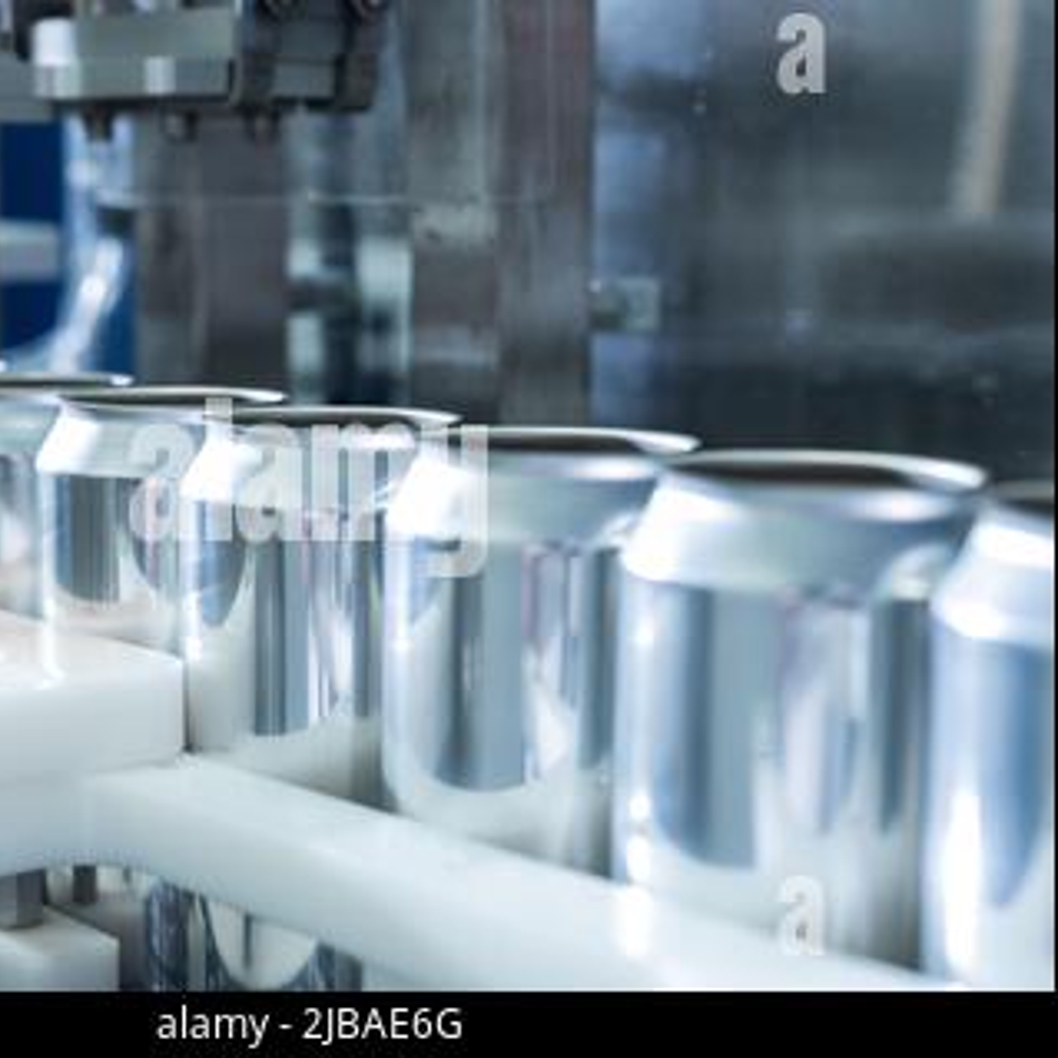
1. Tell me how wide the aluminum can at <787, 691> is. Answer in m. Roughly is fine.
0.06 m
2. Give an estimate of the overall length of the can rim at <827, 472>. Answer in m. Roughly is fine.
0.06 m
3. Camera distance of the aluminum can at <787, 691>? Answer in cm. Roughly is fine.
61 cm
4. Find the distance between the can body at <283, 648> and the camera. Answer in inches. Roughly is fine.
28 in
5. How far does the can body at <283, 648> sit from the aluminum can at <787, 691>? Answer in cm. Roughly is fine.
14 cm
